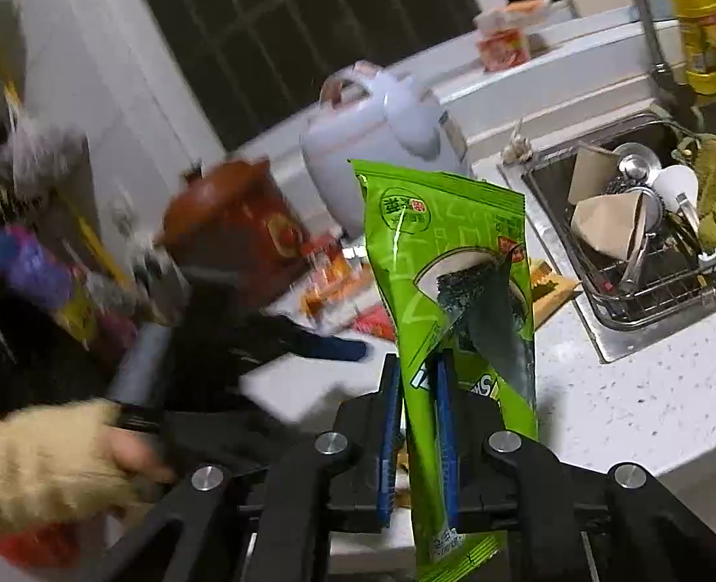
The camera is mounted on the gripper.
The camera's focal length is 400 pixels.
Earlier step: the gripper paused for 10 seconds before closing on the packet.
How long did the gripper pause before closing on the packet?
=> It paused for 10 seconds.
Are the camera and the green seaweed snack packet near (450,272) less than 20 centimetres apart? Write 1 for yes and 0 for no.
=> 1
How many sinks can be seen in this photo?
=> One
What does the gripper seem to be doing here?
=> Picking up a snack packet
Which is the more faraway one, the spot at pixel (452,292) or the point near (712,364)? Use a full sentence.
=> From the camera's viewpoint, the farther of the spot at pixel (452,292) and the point near (712,364) is the point near (712,364).
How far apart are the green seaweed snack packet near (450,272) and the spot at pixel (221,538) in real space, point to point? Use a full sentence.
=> The estimated distance from the spot at pixel (221,538) to the green seaweed snack packet near (450,272) is 9.5 centimetres.
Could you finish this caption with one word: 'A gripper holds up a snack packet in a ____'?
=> Kitchen
